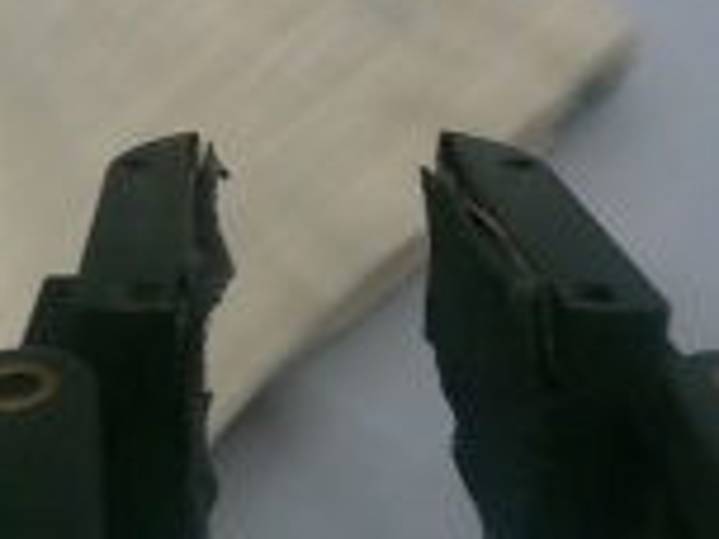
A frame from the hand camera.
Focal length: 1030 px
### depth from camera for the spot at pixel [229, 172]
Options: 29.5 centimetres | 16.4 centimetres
16.4 centimetres

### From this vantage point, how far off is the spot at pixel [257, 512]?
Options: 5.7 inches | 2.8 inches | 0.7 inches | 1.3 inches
5.7 inches

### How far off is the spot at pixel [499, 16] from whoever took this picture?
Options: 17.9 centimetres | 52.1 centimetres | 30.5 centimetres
17.9 centimetres

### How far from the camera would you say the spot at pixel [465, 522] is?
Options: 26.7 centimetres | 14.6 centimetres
14.6 centimetres

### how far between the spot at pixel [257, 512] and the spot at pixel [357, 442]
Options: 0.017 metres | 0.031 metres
0.017 metres

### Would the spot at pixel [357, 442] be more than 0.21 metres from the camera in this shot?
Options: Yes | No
No

